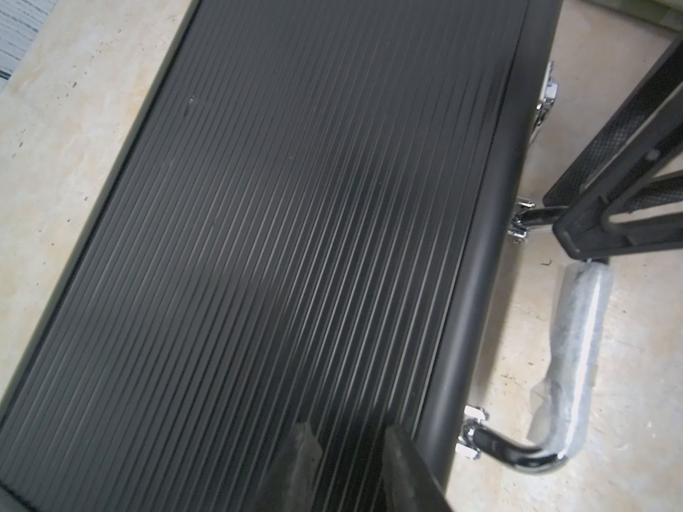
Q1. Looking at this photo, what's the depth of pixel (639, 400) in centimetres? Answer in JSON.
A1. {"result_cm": 13.3}

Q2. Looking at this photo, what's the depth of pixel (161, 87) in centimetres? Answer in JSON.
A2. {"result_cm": 17.3}

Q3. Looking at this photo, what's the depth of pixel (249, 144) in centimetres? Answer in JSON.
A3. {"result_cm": 14.6}

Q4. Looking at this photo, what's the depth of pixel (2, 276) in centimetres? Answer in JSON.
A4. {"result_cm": 23.6}

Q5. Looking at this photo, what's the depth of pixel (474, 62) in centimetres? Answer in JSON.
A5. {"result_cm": 12.9}

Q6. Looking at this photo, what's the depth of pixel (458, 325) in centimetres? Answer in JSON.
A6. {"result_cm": 10.0}

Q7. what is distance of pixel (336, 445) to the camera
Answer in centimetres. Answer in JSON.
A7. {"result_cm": 9.5}

